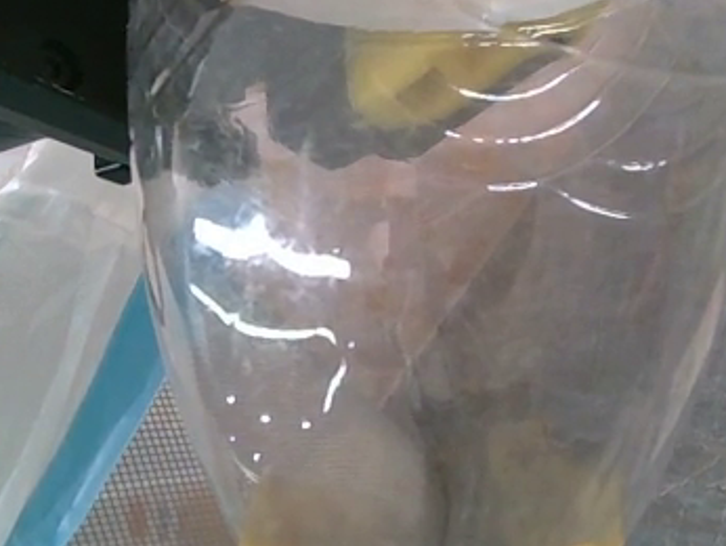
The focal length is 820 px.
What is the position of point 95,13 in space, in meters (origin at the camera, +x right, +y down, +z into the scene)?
(-0.034, -0.033, 0.109)

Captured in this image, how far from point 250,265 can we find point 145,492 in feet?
0.989

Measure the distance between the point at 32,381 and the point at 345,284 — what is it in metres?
0.265

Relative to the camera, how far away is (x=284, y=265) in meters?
0.080

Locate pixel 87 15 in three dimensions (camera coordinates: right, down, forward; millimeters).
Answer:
(-35, -33, 107)

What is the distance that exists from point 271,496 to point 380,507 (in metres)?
0.011

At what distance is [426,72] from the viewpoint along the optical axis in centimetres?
8.1

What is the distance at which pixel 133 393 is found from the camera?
12.80 inches

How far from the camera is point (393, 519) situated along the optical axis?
0.073 metres

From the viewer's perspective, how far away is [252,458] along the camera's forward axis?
0.080 m

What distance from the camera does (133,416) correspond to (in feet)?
1.088

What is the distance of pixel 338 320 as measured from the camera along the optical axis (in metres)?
0.077

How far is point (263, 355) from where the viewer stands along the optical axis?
0.262ft

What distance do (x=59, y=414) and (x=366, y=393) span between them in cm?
26.8

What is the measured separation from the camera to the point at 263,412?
8.0 centimetres

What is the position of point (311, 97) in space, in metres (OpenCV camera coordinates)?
(-0.005, -0.017, 0.082)

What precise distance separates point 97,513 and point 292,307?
303 mm
